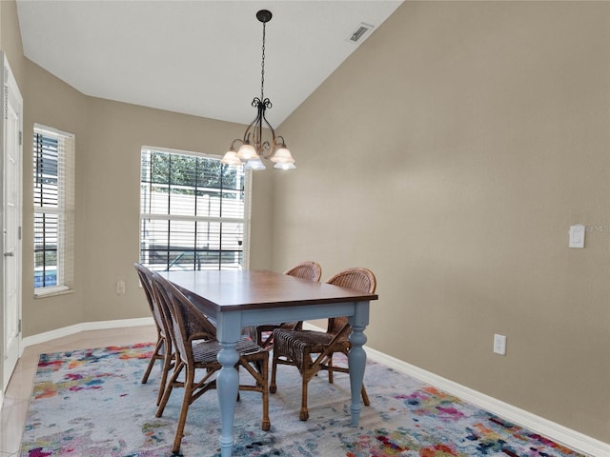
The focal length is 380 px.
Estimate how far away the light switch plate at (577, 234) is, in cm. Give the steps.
Endpoints: (577, 224), (577, 248)
Physical span ≈ 13.0 cm
Apparent span = 248 - 224 = 24 px
Distance = focal length · physical span / apparent span = 380 · 13.0 / 24 = 205.8 cm
